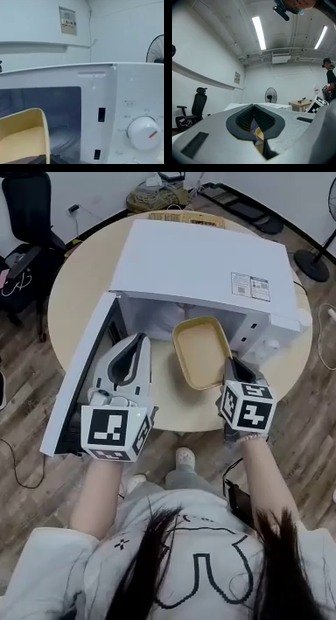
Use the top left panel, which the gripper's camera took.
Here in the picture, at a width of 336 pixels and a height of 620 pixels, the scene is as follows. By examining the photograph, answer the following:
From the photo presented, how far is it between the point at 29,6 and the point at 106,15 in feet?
5.206

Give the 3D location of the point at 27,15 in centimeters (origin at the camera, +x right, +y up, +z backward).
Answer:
(-77.4, 106.9, -150.1)

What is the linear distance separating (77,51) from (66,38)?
42.7cm

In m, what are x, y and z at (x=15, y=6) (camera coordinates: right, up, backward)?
(-0.904, 1.187, -1.334)

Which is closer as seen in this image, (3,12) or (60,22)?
(3,12)

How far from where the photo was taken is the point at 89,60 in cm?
275.8

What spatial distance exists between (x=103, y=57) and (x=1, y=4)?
216.6cm

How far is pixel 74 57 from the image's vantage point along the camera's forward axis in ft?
7.812

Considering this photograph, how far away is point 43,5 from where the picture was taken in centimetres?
169.4

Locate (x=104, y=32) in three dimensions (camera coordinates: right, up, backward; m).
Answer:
(0.521, 1.088, -2.469)

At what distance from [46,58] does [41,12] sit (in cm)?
81.9

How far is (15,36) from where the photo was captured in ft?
4.529

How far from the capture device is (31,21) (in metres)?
1.556

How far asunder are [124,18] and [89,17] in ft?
2.787

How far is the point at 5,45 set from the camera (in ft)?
4.544

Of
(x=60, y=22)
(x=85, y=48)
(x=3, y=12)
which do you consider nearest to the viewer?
(x=3, y=12)

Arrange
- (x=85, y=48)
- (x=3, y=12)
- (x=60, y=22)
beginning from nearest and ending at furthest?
(x=3, y=12), (x=60, y=22), (x=85, y=48)

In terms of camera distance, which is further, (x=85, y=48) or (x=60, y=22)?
(x=85, y=48)

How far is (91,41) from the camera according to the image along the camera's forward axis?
2696mm

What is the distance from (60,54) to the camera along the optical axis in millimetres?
2212

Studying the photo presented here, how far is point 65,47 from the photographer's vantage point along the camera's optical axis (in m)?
2.265

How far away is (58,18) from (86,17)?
83.8 centimetres
